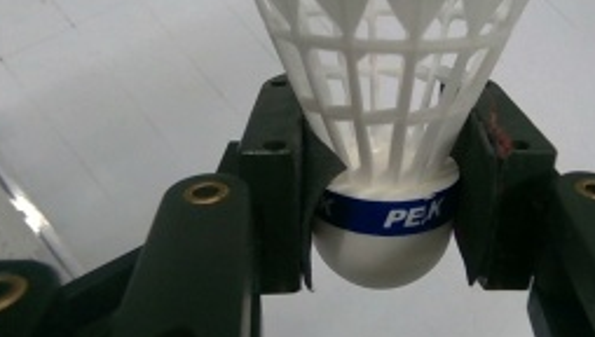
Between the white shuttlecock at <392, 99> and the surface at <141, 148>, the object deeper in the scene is the surface at <141, 148>.
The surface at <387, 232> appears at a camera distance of 9.1 cm.
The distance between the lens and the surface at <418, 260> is 9.6 cm.
